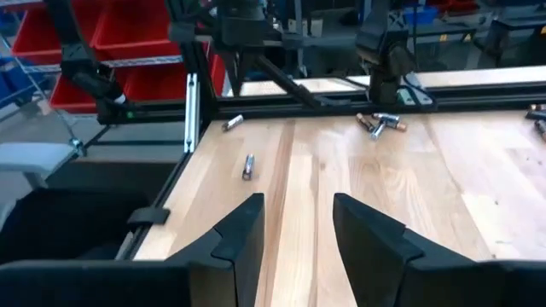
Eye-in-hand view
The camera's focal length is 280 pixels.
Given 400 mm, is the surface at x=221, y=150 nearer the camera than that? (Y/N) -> N.
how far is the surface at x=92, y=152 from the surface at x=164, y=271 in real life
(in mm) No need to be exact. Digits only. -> 2500
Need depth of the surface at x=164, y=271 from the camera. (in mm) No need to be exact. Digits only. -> 34
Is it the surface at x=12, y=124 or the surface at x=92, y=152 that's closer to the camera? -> surface at x=92, y=152
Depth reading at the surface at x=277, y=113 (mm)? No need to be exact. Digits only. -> 577
